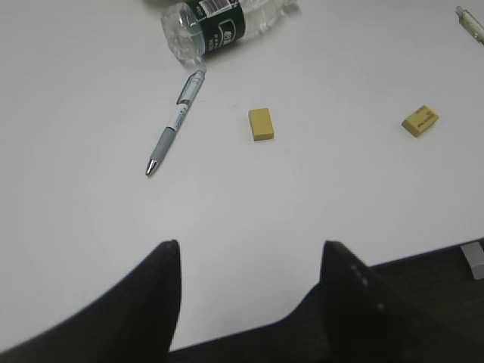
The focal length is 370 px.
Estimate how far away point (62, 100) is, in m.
0.402
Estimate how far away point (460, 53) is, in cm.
45.8
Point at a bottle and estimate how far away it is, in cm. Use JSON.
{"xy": [199, 26], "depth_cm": 39.5}
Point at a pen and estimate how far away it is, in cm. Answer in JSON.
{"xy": [193, 83], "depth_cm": 41.2}
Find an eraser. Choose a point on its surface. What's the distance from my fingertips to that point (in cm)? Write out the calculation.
Where the fingertips would meet: pixel (248, 266), depth ~ 12.0 cm
Eraser: pixel (424, 117), depth ~ 39.7 cm
Ahead = object depth - fingertip depth = 39.7 - 12.0 = 27.7 cm
Right of the fingertips ~ 19.1 cm
Down from the fingertips ~ -8.6 cm
Distance = sqrt(ahead**2 + right**2 + down**2) = sqrt(27.7**2 + 19.1**2 + (-8.6)**2) = 34.7 cm
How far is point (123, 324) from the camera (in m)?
0.073
